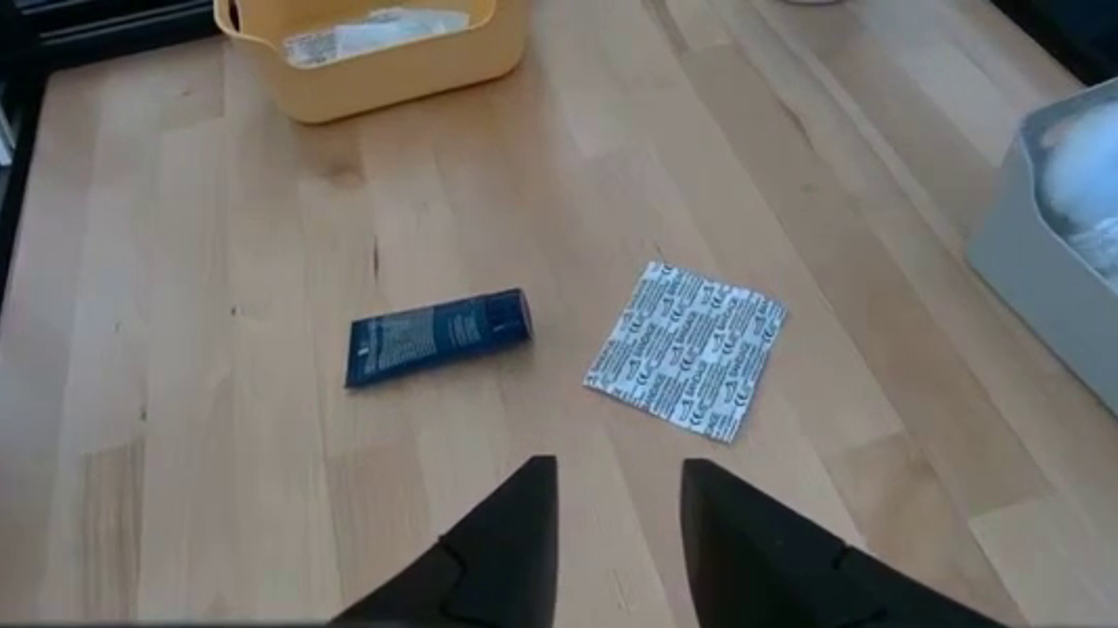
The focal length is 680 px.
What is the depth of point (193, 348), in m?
0.388
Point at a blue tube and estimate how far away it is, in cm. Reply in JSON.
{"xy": [409, 342], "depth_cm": 36.3}
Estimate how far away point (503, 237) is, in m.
0.414
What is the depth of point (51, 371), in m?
0.388
